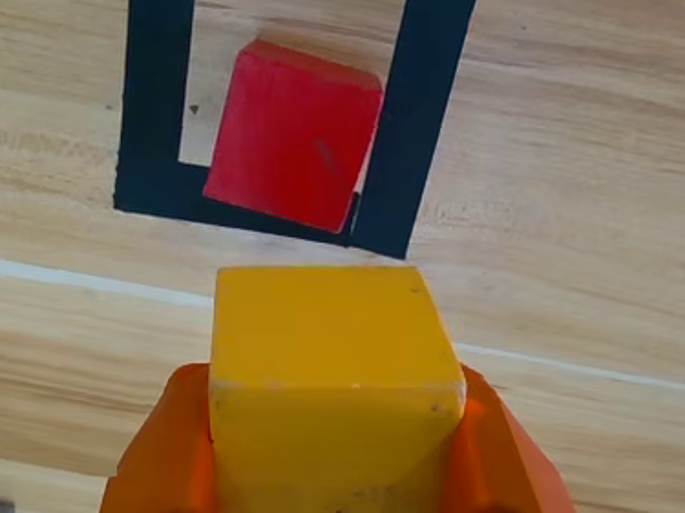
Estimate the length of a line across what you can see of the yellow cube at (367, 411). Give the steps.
Physical size ≈ 4.1 cm
Edges: (210, 411), (463, 411)
Size in the image = 463 - 210 = 253 px
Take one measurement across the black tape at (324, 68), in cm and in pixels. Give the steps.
Physical size ≈ 10.1 cm
Edges: (128, 35), (450, 90)
Size in the image = sqrt((450 - 128)^2 + (90 - 35)^2) = 327 px
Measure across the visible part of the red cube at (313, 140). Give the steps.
Physical size ≈ 3.9 cm
Edges: (223, 115), (365, 155)
Size in the image = sqrt((365 - 223)^2 + (155 - 115)^2) = 148 px
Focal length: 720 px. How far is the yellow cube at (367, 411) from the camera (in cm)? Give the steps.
Depth = focal length * physical size / size in the image = 720 * 4.1 / 253 = 11.7 cm
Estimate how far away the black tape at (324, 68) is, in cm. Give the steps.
Depth = focal length * physical size / size in the image = 720 * 10.1 / 327 = 22.2 cm
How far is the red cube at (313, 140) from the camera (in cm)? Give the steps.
Depth = focal length * physical size / size in the image = 720 * 3.9 / 148 = 19.0 cm
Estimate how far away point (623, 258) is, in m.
0.244
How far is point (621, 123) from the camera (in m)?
0.223
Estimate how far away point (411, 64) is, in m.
0.219
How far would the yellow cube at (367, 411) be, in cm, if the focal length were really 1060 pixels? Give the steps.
Depth = focal length * physical size / size in the image = 1060 * 4.1 / 253 = 17.2 cm
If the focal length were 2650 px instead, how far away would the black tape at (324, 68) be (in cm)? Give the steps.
Depth = focal length * physical size / size in the image = 2650 * 10.1 / 327 = 81.9 cm
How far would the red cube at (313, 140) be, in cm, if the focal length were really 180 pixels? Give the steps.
Depth = focal length * physical size / size in the image = 180 * 3.9 / 148 = 4.7 cm
